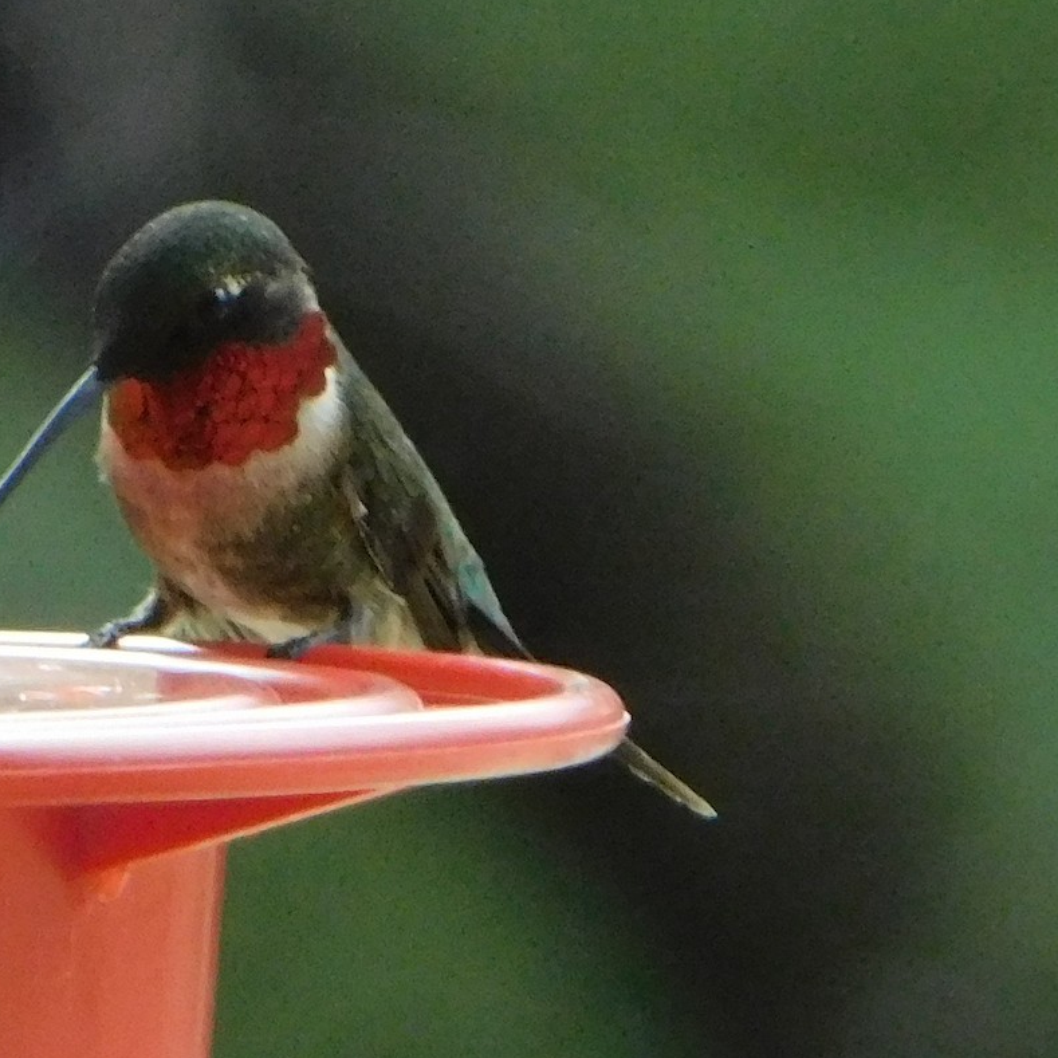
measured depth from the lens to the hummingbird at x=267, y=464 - 22 cm
